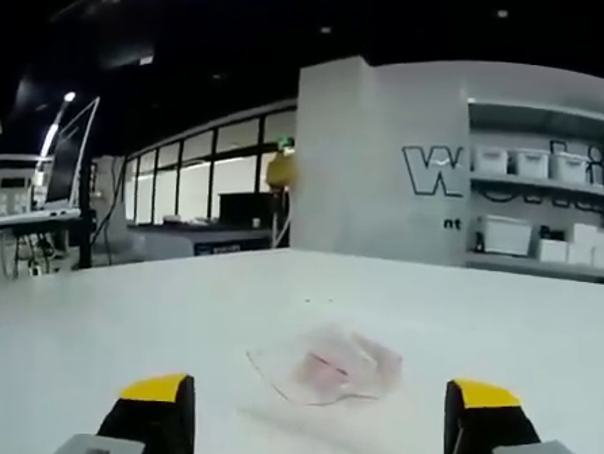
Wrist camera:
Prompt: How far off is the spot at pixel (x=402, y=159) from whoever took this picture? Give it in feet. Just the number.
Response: 8.3

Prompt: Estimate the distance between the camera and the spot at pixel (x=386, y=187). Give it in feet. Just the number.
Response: 8.6

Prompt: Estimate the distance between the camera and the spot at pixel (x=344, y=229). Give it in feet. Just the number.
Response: 9.2

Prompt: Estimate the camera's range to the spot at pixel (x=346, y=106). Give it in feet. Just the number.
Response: 8.8

